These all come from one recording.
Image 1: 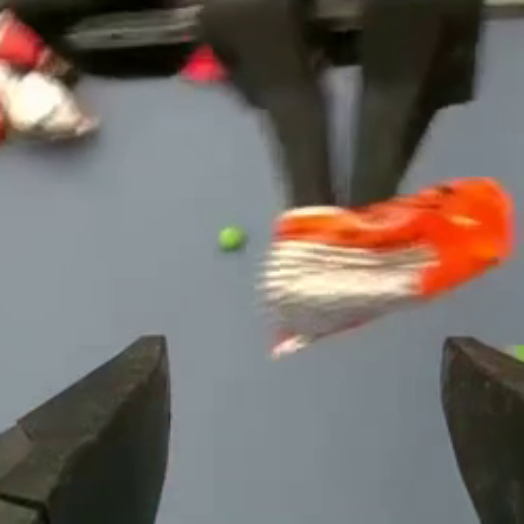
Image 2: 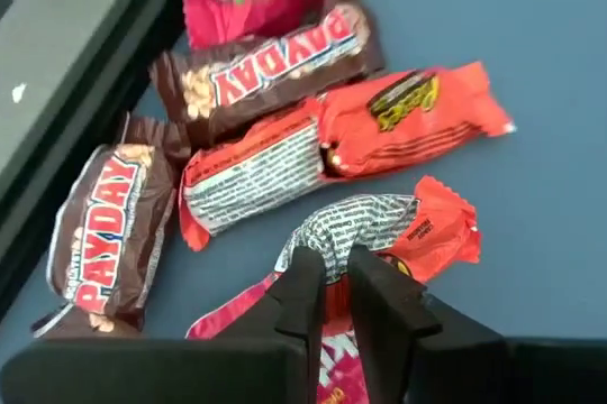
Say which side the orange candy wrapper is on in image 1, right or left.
Right.
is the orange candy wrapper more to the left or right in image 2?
Right.
